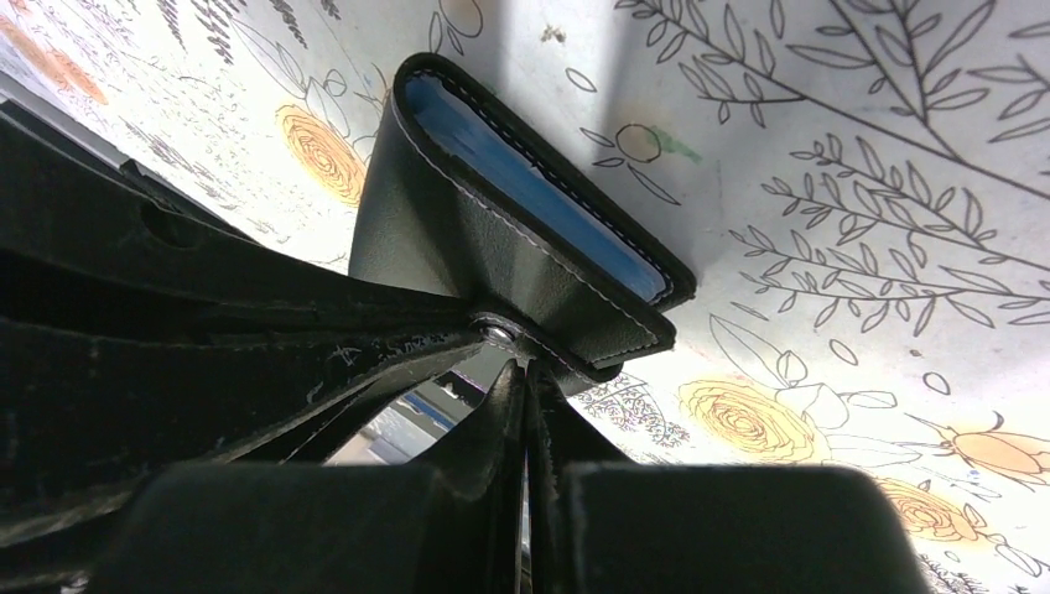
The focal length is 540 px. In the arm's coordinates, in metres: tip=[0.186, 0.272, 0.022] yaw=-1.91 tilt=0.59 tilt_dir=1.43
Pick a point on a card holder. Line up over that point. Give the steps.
Card holder: at (490, 228)
Where the gripper would land: (563, 319)
Gap right in the image: about -0.009 m
Gap up in the image: about 0.052 m
Image right, in the arm's axes = (cos(yaw), sin(yaw)) = (cos(-1.91), sin(-1.91)) = (-0.333, -0.943)
Image up, in the arm's axes = (-sin(yaw), cos(yaw)) = (0.943, -0.333)
Move = gap right * image right + gap up * image up = -0.009 * (-0.333, -0.943) + 0.052 * (0.943, -0.333) = (0.052, -0.009) m
New position = tip + move = (0.186, 0.272) + (0.052, -0.009) = (0.238, 0.263) m
Length of the move = sqrt(0.052^2 + (-0.009)^2) = 0.053 m
Lined up before the move (within 0.02 m)? 0.053 >= 0.02, so no
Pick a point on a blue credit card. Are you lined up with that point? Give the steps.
Blue credit card: at (457, 129)
Where the gripper would land: (563, 319)
Gap right in the image: about -0.023 m
Gap up in the image: about 0.064 m
Image right, in the arm's axes = (cos(yaw), sin(yaw)) = (cos(-1.91), sin(-1.91)) = (-0.333, -0.943)
Image up, in the arm's axes = (-sin(yaw), cos(yaw)) = (0.943, -0.333)
Move = gap right * image right + gap up * image up = -0.023 * (-0.333, -0.943) + 0.064 * (0.943, -0.333) = (0.068, 0.000) m
New position = tip + move = (0.186, 0.272) + (0.068, 0.000) = (0.254, 0.272) m
Length of the move = sqrt(0.068^2 + 0.000^2) = 0.068 m
Lined up (within 0.02 m)? 0.068 >= 0.02, so no
